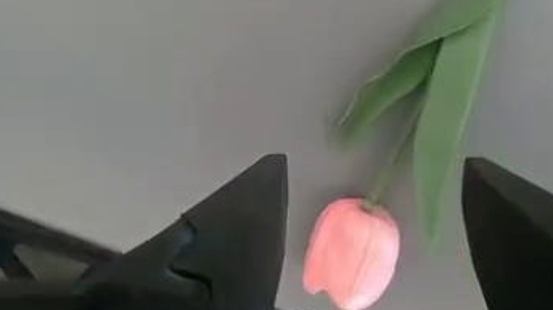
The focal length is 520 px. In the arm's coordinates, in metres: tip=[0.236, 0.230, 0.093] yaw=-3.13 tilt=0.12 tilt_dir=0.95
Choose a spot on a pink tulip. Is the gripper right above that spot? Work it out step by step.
Pink tulip: pixel (352, 251)
Spot straight below the gripper: (377, 24)
Error right in the image ≈ -0.006 m
Error up in the image ≈ -0.086 m
Image right, in the arm's axes = (cos(yaw), sin(yaw)) = (cos(-3.13), sin(-3.13)) = (-1.000, -0.012)
Image up, in the arm's axes = (-sin(yaw), cos(yaw)) = (0.012, -1.000)
Move = error right × image right + error up × image up = -0.006 × (-1.000, -0.012) + (-0.086) × (0.012, -1.000) = (0.005, 0.086) m
Target = tip + move = (0.236, 0.230) + (0.005, 0.086) = (0.241, 0.316) m
Length of the move = √(0.005² + 0.086²) = 0.086 m
Lined up (within 0.02 m)? 0.086 ≥ 0.02, so no
